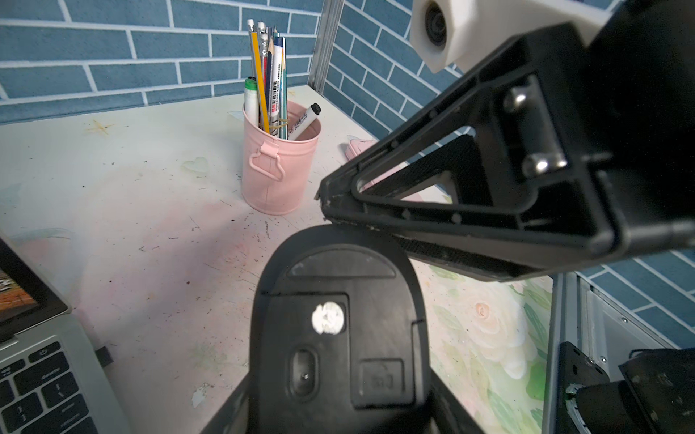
Distance from the fingertips to the laptop: 234 millimetres.
Getting the TCP in line with the pink pen cup takes 75 millimetres to the left and 20 millimetres up.
Looking down the gripper's axis, the fingertips are behind the pink pen cup by 223 millimetres.
